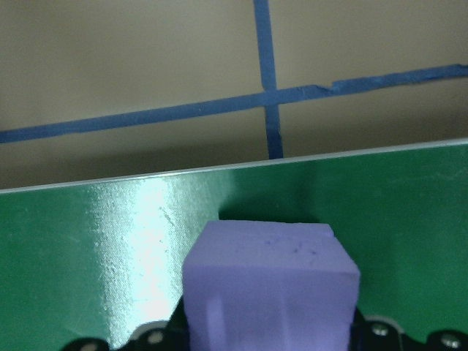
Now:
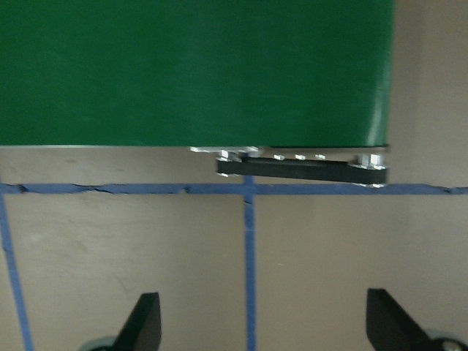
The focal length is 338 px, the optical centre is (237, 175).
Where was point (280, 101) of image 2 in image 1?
out of view
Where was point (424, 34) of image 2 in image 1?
out of view
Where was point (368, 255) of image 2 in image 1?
out of view
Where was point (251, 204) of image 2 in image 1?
out of view
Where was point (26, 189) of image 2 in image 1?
out of view
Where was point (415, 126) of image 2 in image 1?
out of view
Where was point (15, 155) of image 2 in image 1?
out of view
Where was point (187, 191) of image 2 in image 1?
out of view
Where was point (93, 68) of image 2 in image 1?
out of view
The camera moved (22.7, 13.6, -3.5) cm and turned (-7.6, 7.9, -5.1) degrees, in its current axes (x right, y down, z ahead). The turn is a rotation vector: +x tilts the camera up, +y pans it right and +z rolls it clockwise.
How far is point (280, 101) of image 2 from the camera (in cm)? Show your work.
Match in image 1: out of view, so can't triangulate
Estimated depth ≈ 22.1 cm
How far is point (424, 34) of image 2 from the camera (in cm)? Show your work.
Match in image 1: out of view, so can't triangulate
Estimated depth ≈ 27.4 cm
